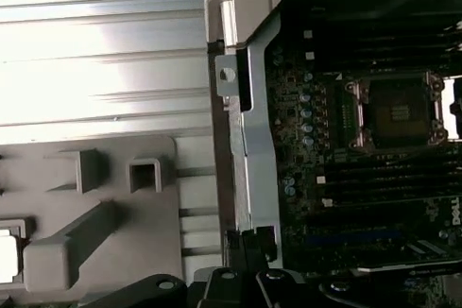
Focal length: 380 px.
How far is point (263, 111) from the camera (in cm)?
22.1
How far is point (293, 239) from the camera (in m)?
0.356
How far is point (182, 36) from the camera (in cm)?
37.3
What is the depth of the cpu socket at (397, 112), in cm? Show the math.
Actual size: about 8.4 cm
Opposite edges: (354, 115), (441, 110)
Size in the image = sqrt((441 - 354)^2 + (115 - 110)^2) = 87 px
Depth = focal length * actual size / size in the image = 380 * 8.4 / 87 = 36.7 cm
